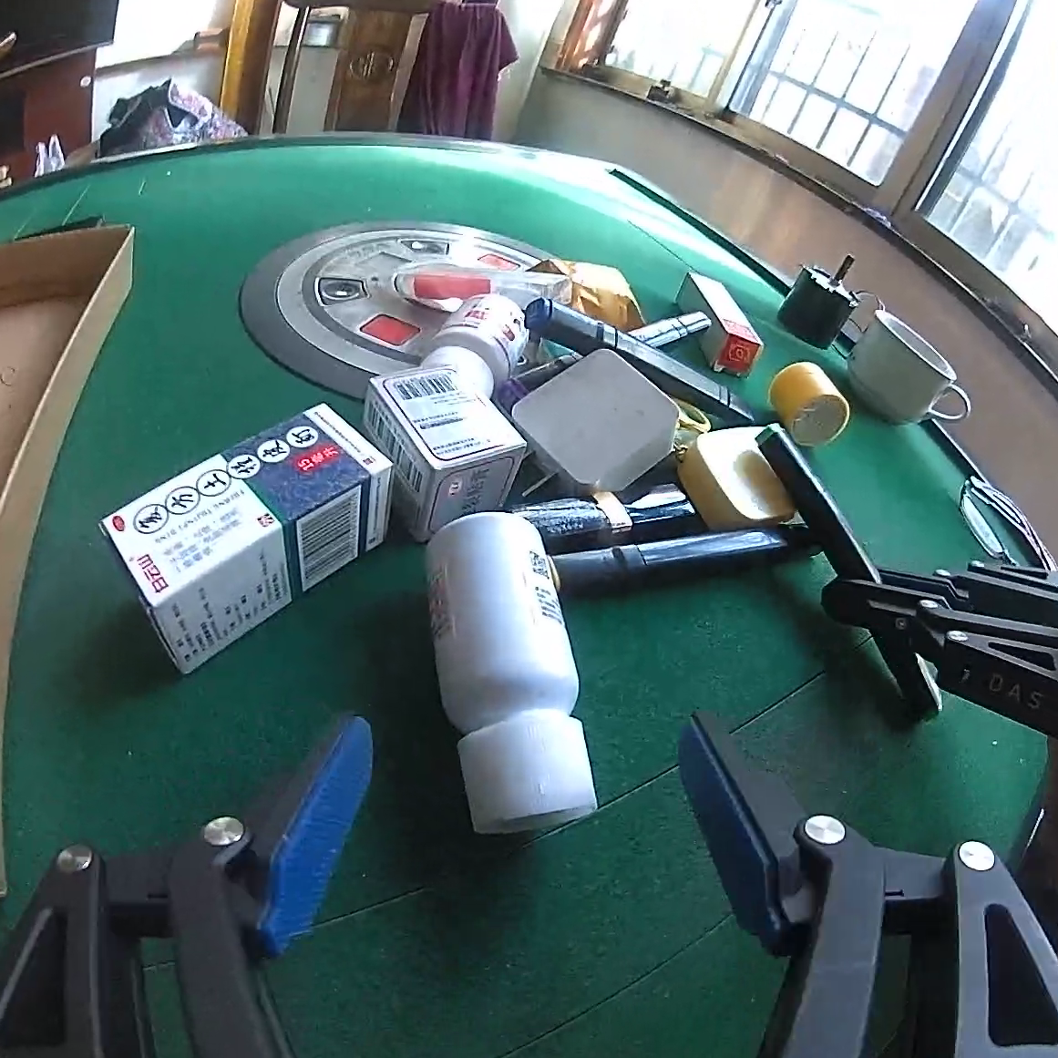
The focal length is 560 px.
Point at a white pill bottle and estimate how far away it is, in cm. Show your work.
Location: (504, 653)
Edge pixels: (439, 684), (572, 658)
Size in pixels = sqrt((572 - 439)**2 + (684 - 658)**2) = 136 px
Real size ~ 3.2 cm
Depth = focal length * real size / size in pixels = 560 * 3.2 / 136 = 13.2 cm
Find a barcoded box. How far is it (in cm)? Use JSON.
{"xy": [225, 542], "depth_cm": 11.8}
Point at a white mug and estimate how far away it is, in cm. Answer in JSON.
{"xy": [898, 374], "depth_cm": 33.4}
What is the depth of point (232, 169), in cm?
36.3
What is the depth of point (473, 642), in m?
0.129
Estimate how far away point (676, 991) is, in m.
0.113
